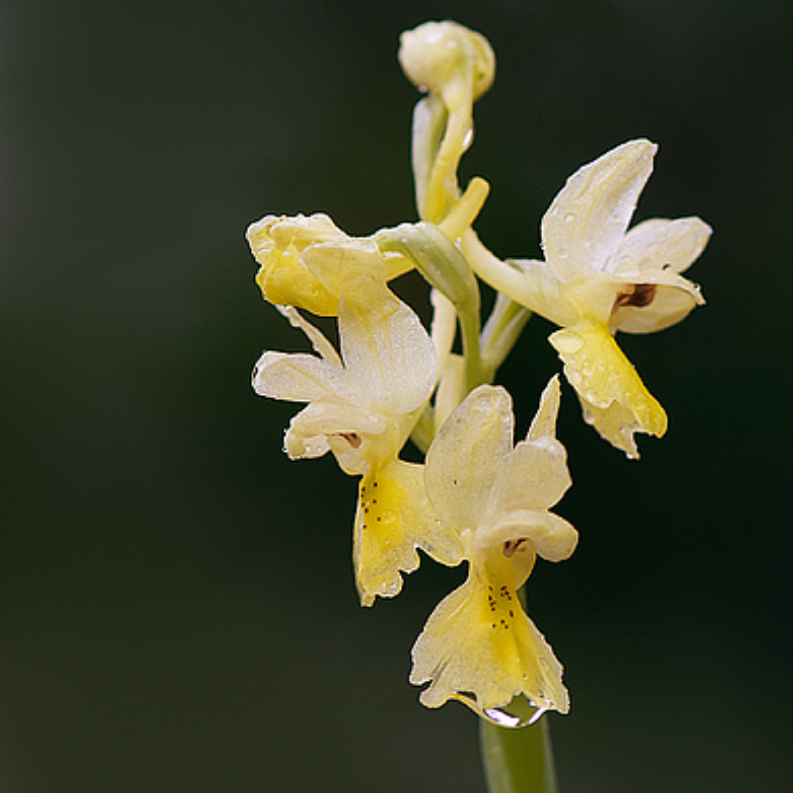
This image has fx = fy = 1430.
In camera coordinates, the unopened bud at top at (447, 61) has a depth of 11.0 centimeters.
